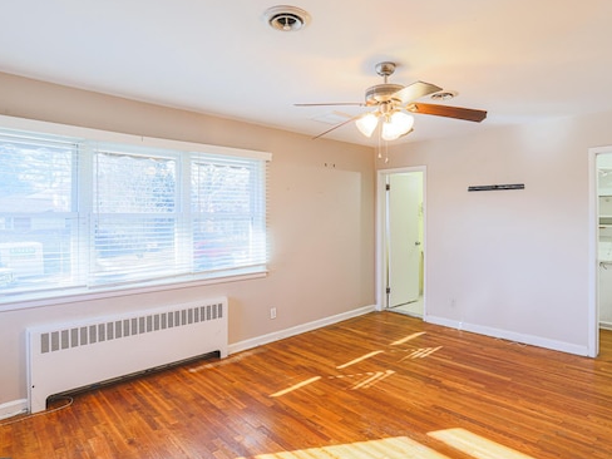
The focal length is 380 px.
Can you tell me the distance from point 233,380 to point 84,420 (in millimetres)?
1104

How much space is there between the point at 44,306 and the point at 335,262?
3.15 meters

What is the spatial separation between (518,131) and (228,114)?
3162mm

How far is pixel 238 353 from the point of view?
13.2ft

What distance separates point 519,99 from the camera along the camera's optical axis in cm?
314

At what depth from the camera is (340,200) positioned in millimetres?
5046

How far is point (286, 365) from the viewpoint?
3.67 metres

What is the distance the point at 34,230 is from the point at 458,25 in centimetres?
318

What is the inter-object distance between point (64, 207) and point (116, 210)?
363 mm

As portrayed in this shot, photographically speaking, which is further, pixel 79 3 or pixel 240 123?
pixel 240 123

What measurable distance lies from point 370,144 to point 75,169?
11.9 ft

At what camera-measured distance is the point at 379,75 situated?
2644 millimetres

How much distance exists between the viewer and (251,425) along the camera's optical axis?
2.64 meters

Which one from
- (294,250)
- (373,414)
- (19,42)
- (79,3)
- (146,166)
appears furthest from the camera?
(294,250)

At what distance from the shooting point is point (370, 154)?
5.48m

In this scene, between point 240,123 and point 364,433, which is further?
point 240,123

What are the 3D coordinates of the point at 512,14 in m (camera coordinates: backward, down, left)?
(-1.80, -1.08, -1.04)

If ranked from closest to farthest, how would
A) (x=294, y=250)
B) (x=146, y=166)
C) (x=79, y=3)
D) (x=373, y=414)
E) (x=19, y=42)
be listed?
(x=79, y=3) < (x=19, y=42) < (x=373, y=414) < (x=146, y=166) < (x=294, y=250)

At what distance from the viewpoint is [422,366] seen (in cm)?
355

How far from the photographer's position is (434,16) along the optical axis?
1847 mm

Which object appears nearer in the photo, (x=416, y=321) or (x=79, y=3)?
(x=79, y=3)

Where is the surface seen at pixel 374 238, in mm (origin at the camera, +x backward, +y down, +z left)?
(-5586, 136, -1038)

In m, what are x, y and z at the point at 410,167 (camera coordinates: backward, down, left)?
(-5.09, -0.86, -1.46)
